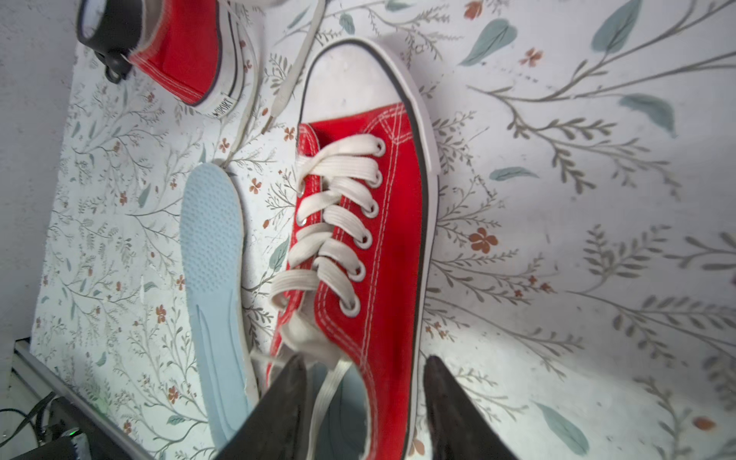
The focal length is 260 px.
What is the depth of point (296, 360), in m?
0.089
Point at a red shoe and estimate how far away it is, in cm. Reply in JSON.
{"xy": [349, 289], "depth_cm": 10.7}
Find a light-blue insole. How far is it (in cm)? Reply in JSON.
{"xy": [211, 229], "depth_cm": 24.3}
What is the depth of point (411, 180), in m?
0.138
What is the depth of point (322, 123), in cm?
15.3
